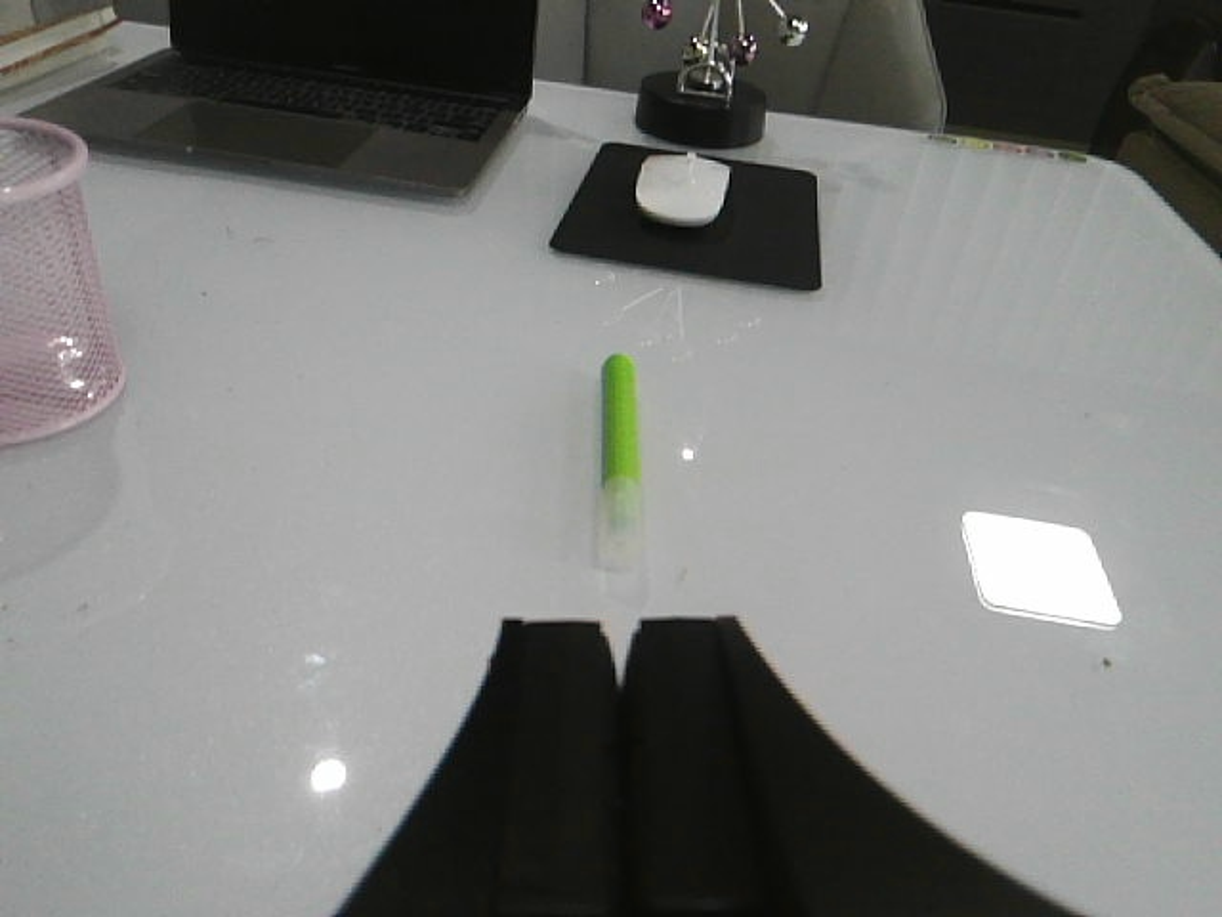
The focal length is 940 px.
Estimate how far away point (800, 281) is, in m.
0.562
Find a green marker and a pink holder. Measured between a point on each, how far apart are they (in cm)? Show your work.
Green marker: at (621, 457), depth ≈ 38.2 cm
Pink holder: at (48, 277), depth ≈ 35.1 cm
Gap across the image ≈ 22.3 cm
Depth gap = 38.2 - 35.1 = 3.1 cm
Distance = √(gap across the image² + depth gap²) = √(22.3² + 3.1²) = 22.5 cm
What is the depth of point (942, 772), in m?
0.289
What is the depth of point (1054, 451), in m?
0.440
